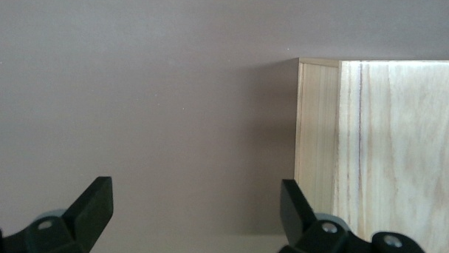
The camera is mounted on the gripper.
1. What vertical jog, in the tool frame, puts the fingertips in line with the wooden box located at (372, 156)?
0.062 meters down
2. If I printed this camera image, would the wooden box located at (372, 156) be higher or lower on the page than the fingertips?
higher
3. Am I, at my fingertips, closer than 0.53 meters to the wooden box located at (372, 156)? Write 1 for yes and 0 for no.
1
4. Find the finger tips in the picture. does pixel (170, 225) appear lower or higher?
lower
